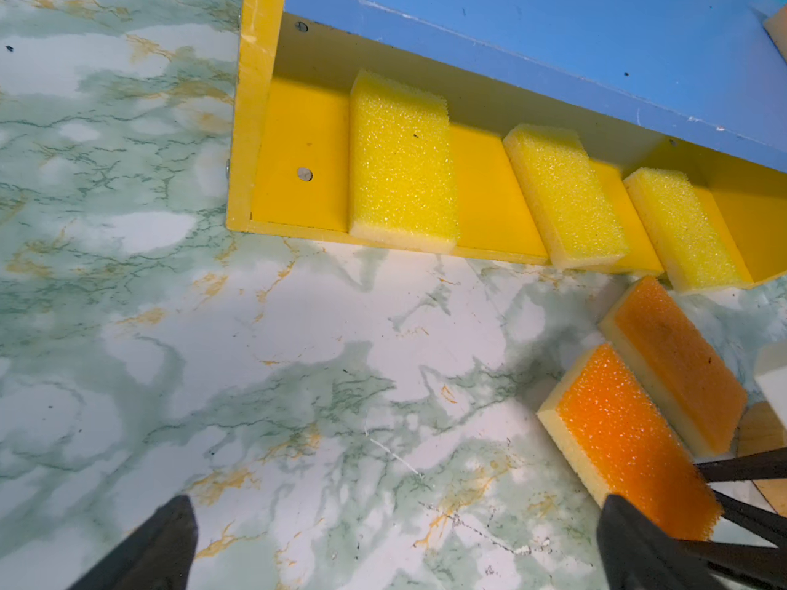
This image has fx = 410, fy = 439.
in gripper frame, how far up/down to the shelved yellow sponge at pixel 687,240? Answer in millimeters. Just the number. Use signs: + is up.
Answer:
-47
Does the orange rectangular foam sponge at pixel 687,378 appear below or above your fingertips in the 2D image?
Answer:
Above.
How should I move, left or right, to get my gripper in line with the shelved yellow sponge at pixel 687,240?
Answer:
right
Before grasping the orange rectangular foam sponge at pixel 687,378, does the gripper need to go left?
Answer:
No.
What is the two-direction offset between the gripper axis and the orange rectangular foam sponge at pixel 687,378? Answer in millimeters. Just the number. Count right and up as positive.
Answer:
(226, -114)
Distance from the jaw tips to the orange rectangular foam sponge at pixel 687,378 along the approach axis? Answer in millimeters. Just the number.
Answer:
186
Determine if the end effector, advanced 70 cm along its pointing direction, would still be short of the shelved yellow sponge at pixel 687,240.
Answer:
No.
